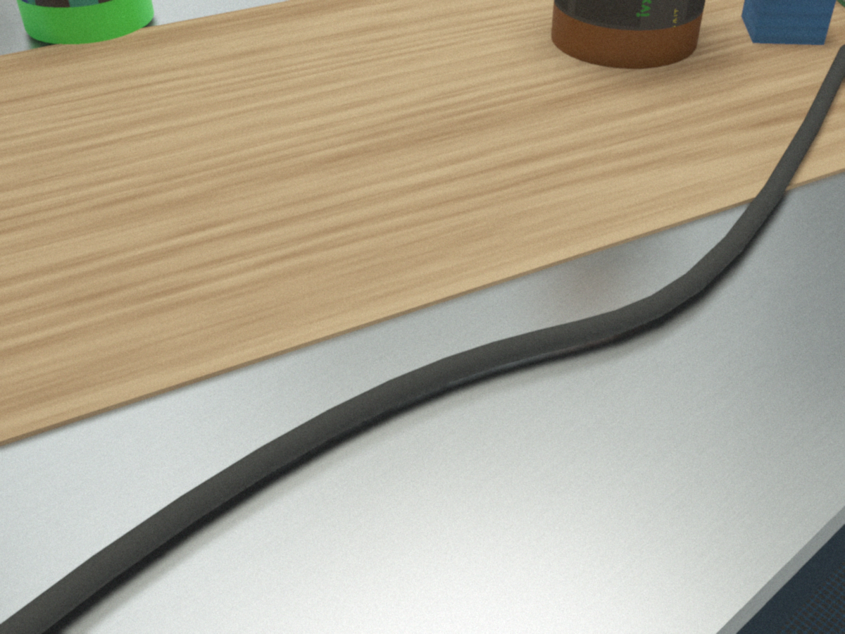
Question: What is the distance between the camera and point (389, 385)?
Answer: 8.3 inches.

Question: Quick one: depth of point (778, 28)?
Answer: 14.2 inches.

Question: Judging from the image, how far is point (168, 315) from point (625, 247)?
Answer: 5.0 inches.

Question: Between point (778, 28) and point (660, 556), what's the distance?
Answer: 10.0 inches.

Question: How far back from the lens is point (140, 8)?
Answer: 15.0 inches.

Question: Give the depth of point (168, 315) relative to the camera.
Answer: 9.5 inches.

